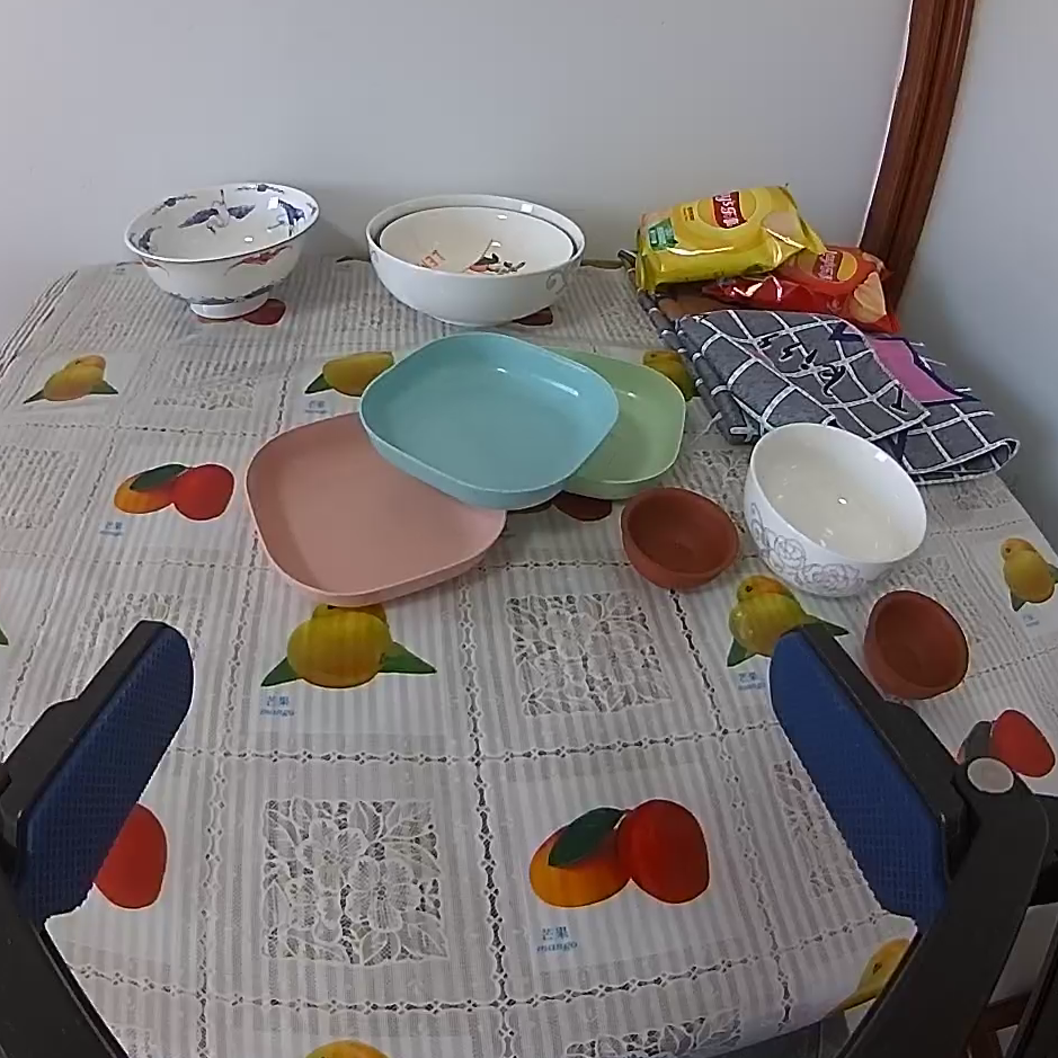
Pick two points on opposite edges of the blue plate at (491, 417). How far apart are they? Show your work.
Actual size ≈ 13.8 cm
Edge pixels: (391, 367), (581, 463)
Size in the image = sqrt((581 - 391)^2 + (463 - 367)^2) = 213 px
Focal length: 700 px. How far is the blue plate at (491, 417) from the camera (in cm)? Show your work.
Distance = focal length * actual size / size in the image = 700 * 13.8 / 213 = 45.4 cm
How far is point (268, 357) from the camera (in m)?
0.55
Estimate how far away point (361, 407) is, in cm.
40.9
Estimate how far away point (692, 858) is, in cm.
26.5
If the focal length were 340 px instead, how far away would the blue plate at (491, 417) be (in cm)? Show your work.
Distance = focal length * actual size / size in the image = 340 * 13.8 / 213 = 22.0 cm
